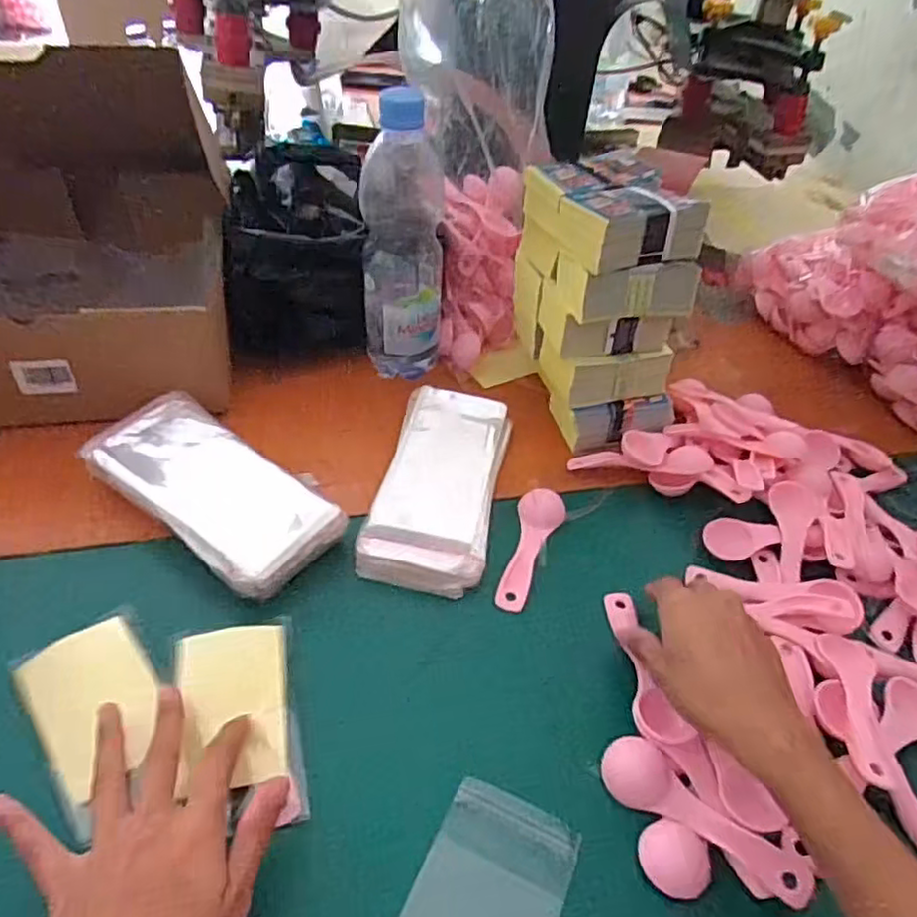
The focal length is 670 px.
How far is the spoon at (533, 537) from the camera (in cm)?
49.2
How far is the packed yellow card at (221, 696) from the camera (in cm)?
37.9
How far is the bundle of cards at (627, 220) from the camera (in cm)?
53.3
